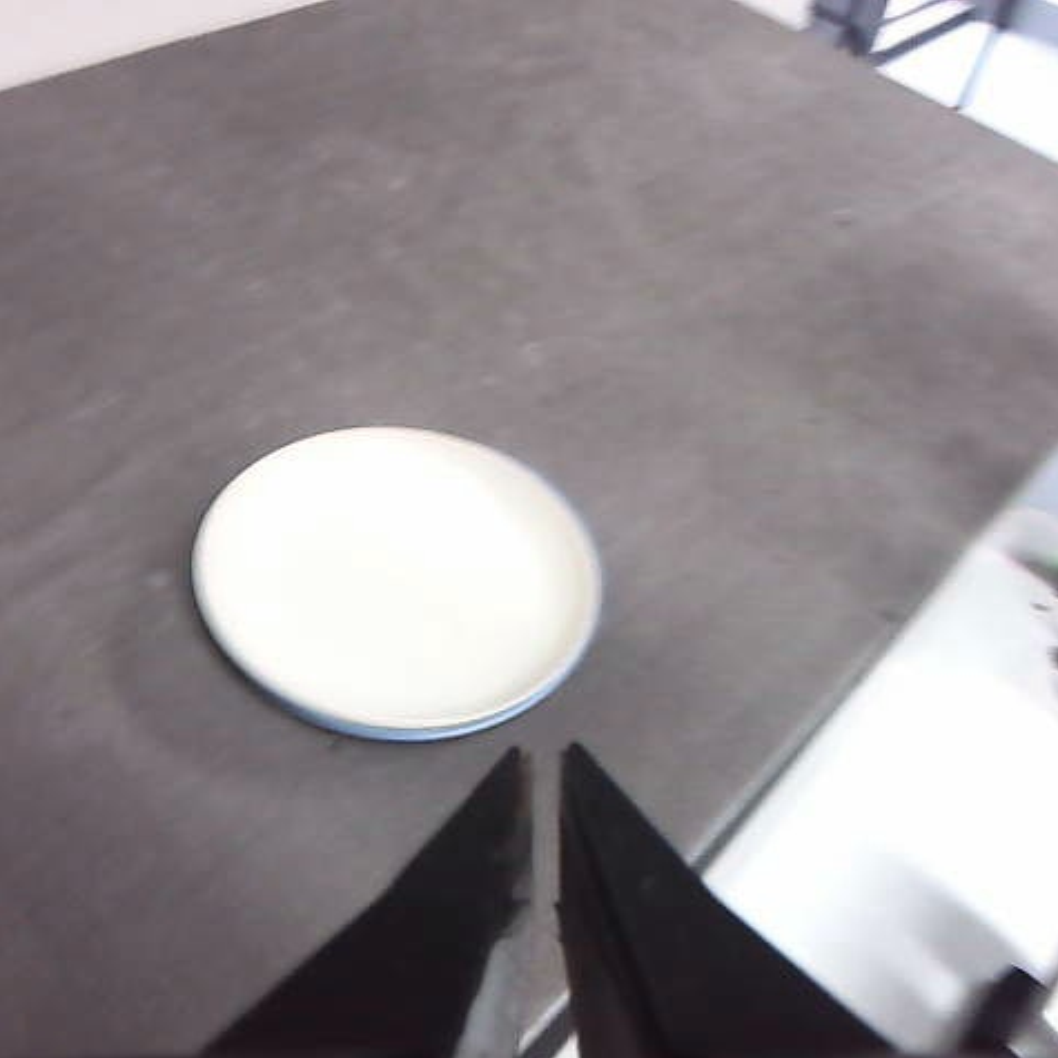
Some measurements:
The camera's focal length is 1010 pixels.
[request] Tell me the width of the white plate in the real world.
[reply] 8.3 in
